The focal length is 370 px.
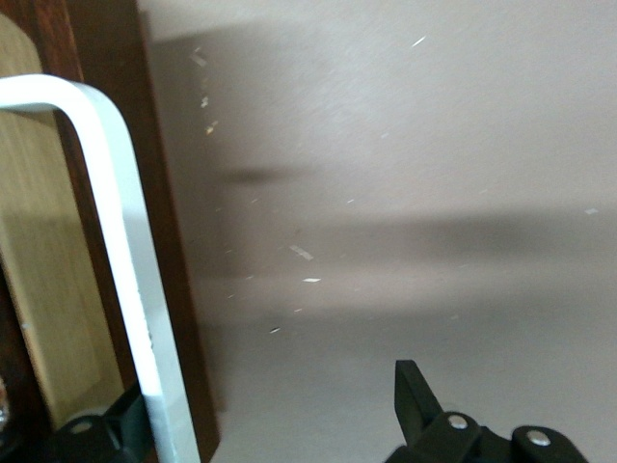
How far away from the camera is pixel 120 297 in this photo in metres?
0.12

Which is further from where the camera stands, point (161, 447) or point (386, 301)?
point (386, 301)

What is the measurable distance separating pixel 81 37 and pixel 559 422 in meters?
0.37

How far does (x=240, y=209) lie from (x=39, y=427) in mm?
160

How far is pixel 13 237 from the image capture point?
0.13m

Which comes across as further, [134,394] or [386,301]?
[386,301]

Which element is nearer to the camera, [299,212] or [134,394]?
[134,394]

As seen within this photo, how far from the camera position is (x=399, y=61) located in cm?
21.9

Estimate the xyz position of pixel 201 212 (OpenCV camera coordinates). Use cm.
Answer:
(-7.8, -1.6, 26.5)

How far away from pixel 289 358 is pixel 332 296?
6.1 centimetres

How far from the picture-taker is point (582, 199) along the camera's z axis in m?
0.22

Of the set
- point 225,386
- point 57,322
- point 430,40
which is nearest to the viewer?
point 57,322

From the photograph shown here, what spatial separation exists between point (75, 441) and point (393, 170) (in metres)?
0.20

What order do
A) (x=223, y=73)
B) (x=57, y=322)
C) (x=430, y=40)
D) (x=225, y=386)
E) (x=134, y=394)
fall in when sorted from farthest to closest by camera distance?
1. (x=225, y=386)
2. (x=223, y=73)
3. (x=430, y=40)
4. (x=57, y=322)
5. (x=134, y=394)

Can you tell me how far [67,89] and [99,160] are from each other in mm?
23

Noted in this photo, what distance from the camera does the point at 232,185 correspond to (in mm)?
257

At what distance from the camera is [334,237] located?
9.92 inches

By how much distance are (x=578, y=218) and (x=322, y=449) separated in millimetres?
246

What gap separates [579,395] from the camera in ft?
0.81

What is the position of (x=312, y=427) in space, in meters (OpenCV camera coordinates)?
(0.001, 0.151, 0.292)

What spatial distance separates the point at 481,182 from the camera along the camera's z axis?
0.23 m

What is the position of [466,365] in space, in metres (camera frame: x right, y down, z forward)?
(0.107, 0.089, 0.256)

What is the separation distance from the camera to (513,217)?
228mm
